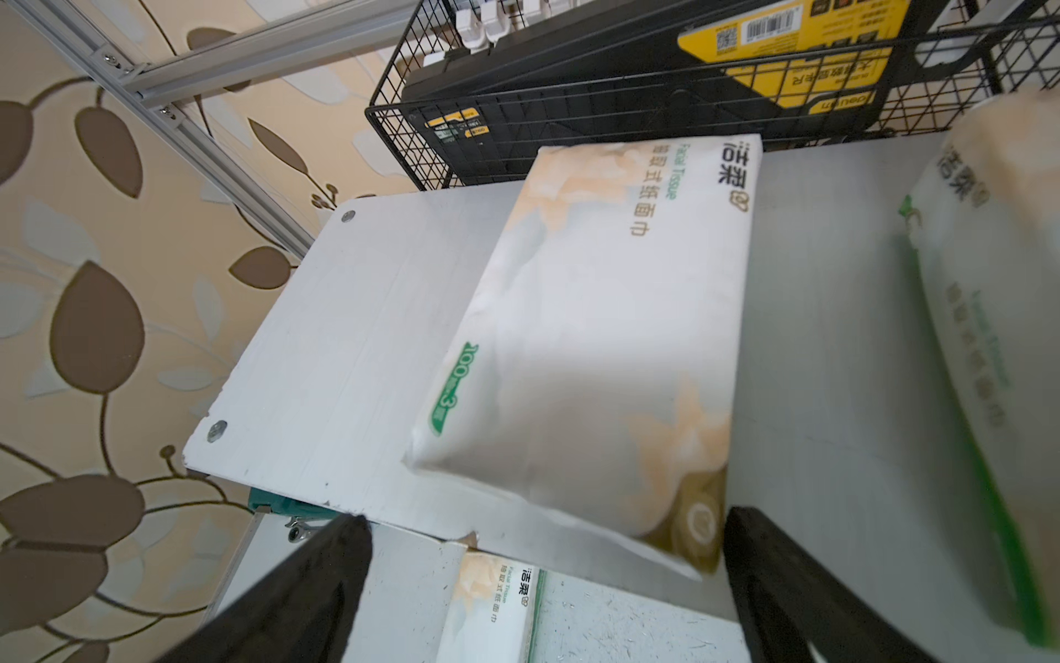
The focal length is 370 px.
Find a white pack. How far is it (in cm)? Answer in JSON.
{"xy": [579, 401], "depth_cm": 9.8}
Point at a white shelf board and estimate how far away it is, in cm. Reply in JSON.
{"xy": [852, 463], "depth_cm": 12.4}
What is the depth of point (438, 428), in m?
0.103
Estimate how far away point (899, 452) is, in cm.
12.3
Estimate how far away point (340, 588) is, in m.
0.090
